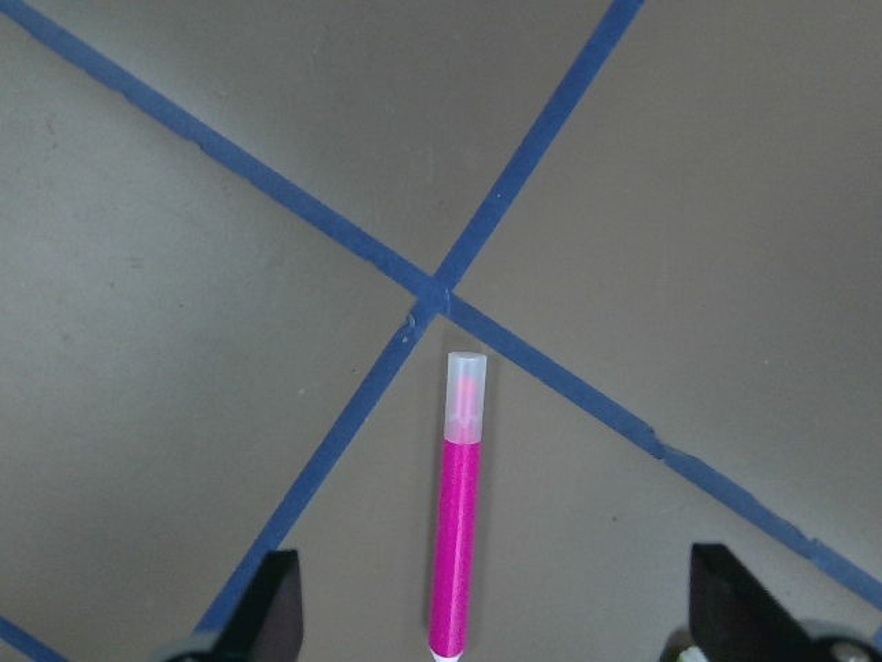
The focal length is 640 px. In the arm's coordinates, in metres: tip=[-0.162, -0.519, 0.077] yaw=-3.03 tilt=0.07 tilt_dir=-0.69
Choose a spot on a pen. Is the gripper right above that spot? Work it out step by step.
Pen: pixel (466, 368)
Spot straight below the gripper: (485, 459)
Gap right in the image ≈ -0.007 m
Gap up in the image ≈ 0.037 m
Image right, in the arm's axes = (cos(yaw), sin(yaw)) = (cos(-3.03), sin(-3.03)) = (-0.994, -0.111)
Image up, in the arm's axes = (-sin(yaw), cos(yaw)) = (0.111, -0.994)
Move = gap right × image right + gap up × image up = -0.007 × (-0.994, -0.111) + 0.037 × (0.111, -0.994) = (0.011, -0.036) m
Target = tip + move = (-0.162, -0.519) + (0.011, -0.036) = (-0.151, -0.555) m
Distance to move = √(0.011² + (-0.036)²) = 0.038 m
Lined up (within 0.02 m)? 0.038 ≥ 0.02, so no
